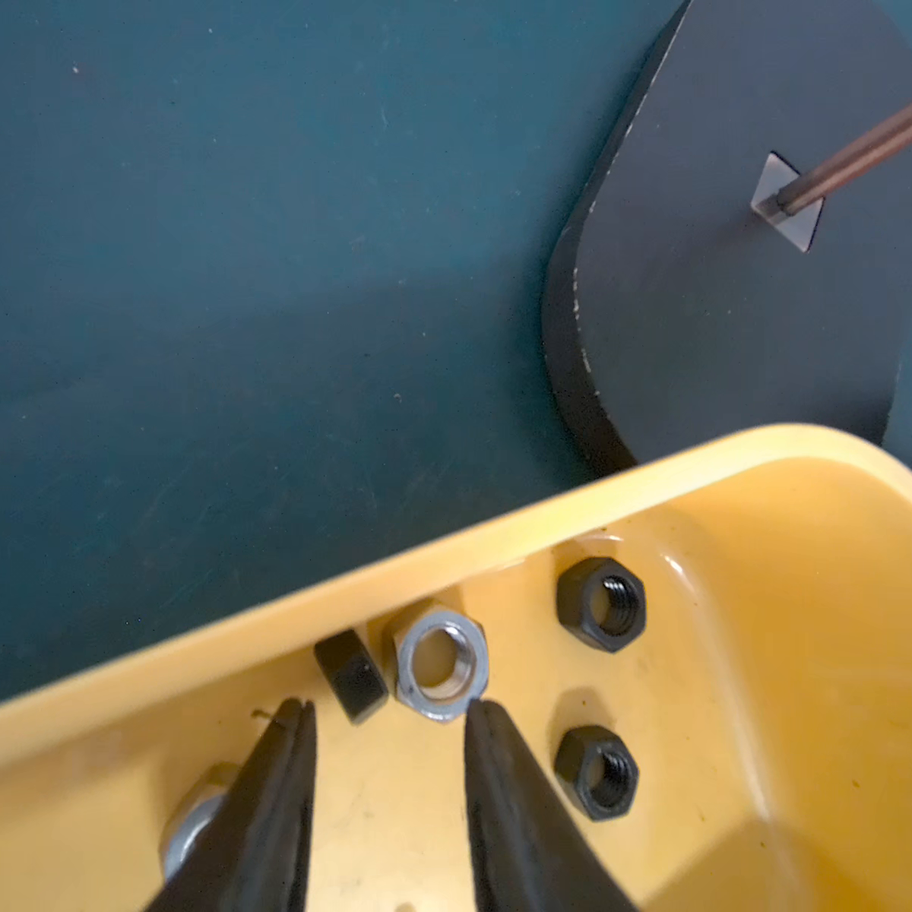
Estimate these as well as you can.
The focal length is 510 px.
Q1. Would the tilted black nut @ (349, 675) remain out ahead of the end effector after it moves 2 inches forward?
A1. No

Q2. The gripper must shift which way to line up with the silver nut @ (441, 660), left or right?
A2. Right

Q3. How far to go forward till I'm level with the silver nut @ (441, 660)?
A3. 3.1 centimeters

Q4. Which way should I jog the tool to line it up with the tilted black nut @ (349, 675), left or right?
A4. Left

